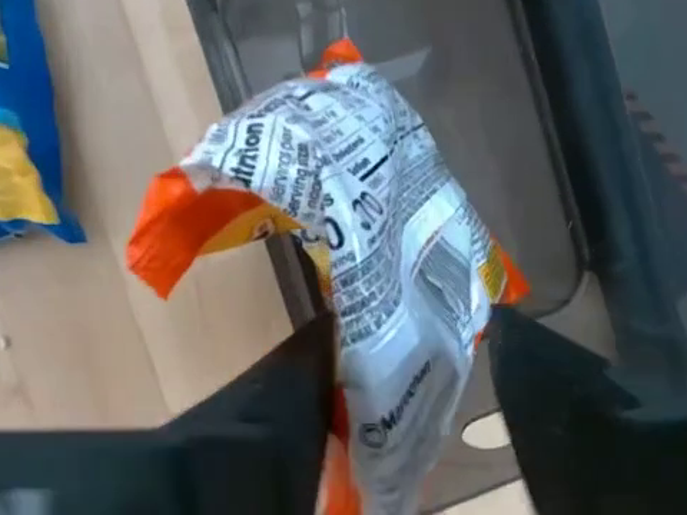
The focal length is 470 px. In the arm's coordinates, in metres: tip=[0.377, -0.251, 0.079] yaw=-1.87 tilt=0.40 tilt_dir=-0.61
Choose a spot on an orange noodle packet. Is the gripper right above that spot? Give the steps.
Orange noodle packet: pixel (364, 231)
Where the gripper would land: (408, 335)
Error right in the image ≈ -0.012 m
Error up in the image ≈ 0.023 m
Image right, in the arm's axes = (cos(yaw), sin(yaw)) = (cos(-1.87), sin(-1.87)) = (-0.295, -0.956)
Image up, in the arm's axes = (-sin(yaw), cos(yaw)) = (0.956, -0.295)
Move = error right * image right + error up * image up = -0.012 * (-0.295, -0.956) + 0.023 * (0.956, -0.295) = (0.026, 0.005) m
Target = tip + move = (0.377, -0.251) + (0.026, 0.005) = (0.403, -0.246) m
Distance to move = sqrt(0.026^2 + 0.005^2) = 0.026 m
Lined up (within 0.02 m)? 0.026 >= 0.02, so no
